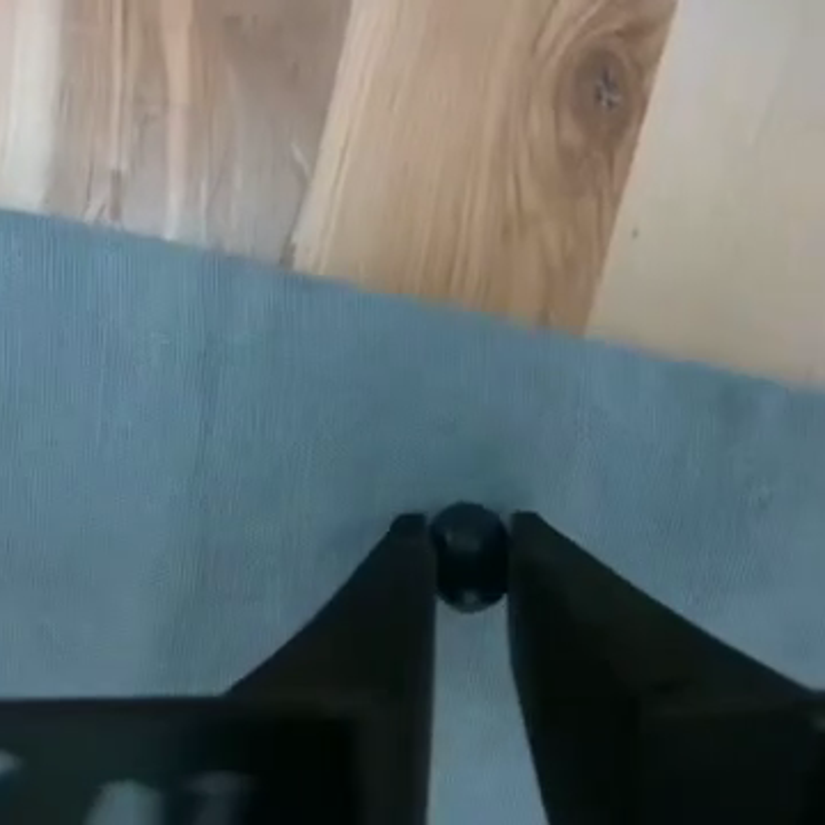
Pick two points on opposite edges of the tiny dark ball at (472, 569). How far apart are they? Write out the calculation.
Physical span ≈ 1.6 cm
Edges: (464, 502), (478, 611)
Apparent span = √((478 − 464)² + (611 − 502)²) = 110 px
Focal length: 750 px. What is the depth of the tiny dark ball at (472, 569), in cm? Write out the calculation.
Depth = focal length × physical span ÷ apparent span = 750 × 1.6 ÷ 110 = 10.9 cm
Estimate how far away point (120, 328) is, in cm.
10.7
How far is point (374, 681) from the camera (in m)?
0.06
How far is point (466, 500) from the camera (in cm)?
11.3
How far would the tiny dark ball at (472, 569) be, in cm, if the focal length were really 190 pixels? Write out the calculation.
Depth = focal length × physical span ÷ apparent span = 190 × 1.6 ÷ 110 = 2.8 cm
